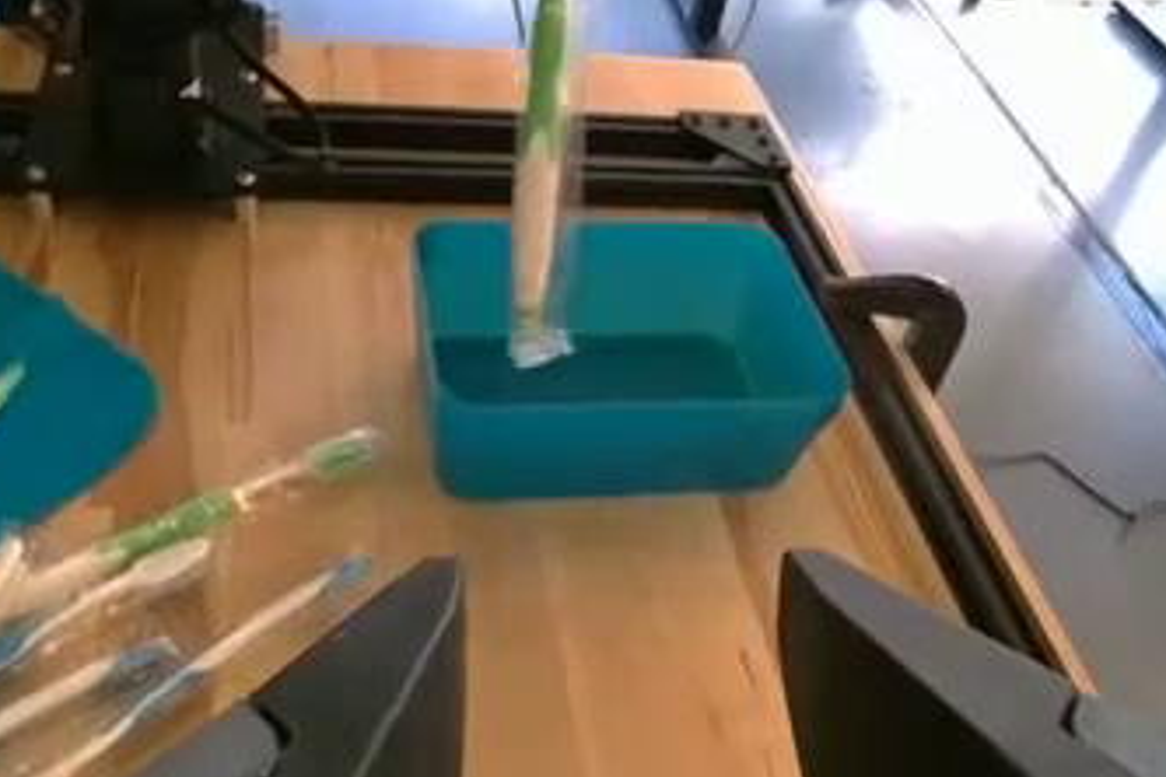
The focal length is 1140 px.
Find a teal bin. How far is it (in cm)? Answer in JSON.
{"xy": [688, 309], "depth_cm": 60.3}
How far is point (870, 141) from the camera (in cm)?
255.3
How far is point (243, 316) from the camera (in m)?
0.569
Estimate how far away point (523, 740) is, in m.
0.428
